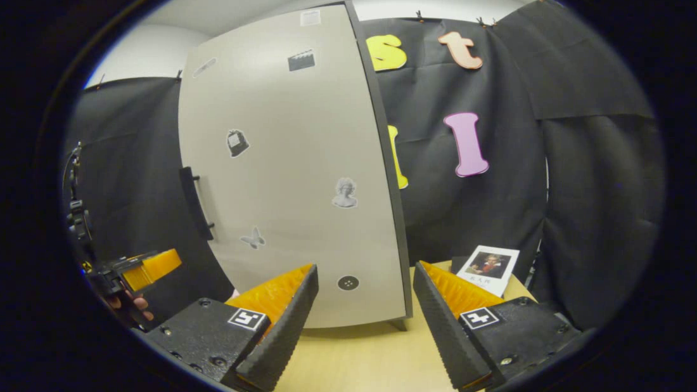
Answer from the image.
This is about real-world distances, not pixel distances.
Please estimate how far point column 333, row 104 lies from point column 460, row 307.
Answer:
315 mm
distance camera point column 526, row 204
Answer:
652 mm
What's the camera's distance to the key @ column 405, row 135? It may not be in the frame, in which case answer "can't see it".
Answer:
can't see it
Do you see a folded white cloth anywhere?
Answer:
nope
